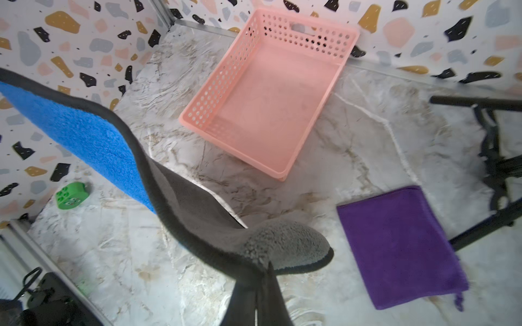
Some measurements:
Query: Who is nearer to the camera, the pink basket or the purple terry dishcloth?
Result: the purple terry dishcloth
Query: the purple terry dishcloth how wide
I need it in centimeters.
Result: 14.7 centimeters
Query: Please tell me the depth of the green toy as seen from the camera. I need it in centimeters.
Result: 43.5 centimeters
